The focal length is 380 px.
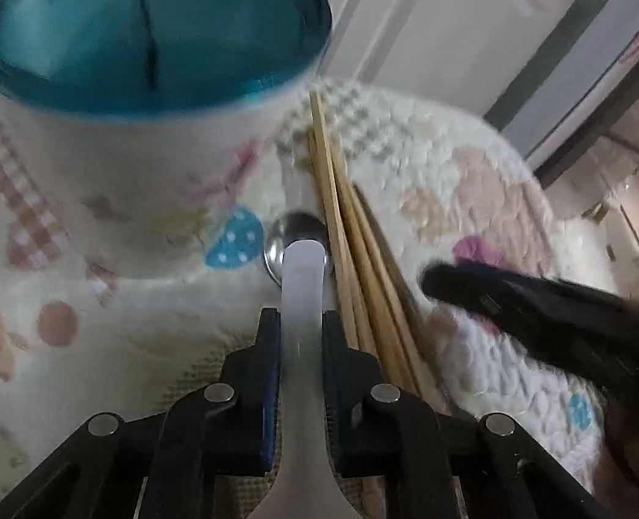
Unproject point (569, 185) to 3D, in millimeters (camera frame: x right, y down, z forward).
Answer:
(875, -240, 1078)

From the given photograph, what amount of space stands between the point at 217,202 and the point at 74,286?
3.48 inches

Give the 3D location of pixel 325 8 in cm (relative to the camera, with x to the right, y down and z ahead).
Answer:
(0.3, -8.6, 10.9)

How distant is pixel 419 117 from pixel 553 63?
569 millimetres

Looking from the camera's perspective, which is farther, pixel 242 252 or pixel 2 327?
pixel 242 252

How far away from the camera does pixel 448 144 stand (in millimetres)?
303

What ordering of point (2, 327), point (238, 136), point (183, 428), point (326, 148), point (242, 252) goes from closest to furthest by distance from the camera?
point (183, 428) < point (238, 136) < point (2, 327) < point (242, 252) < point (326, 148)

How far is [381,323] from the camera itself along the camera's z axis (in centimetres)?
18.9

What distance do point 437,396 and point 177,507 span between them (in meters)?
0.166

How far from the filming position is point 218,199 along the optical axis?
123 mm

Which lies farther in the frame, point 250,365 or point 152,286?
point 152,286

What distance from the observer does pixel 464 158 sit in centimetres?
30.3

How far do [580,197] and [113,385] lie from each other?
1568 mm

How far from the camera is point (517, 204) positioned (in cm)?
30.1

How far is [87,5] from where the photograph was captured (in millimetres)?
103

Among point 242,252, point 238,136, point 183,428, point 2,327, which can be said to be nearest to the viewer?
point 183,428

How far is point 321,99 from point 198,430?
9.94 inches

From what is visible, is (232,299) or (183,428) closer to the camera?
(183,428)

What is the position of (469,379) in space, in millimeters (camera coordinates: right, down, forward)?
(89, 71, 202)

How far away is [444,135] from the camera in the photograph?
0.309 meters

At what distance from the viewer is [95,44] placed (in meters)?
0.112

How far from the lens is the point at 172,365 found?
0.493ft
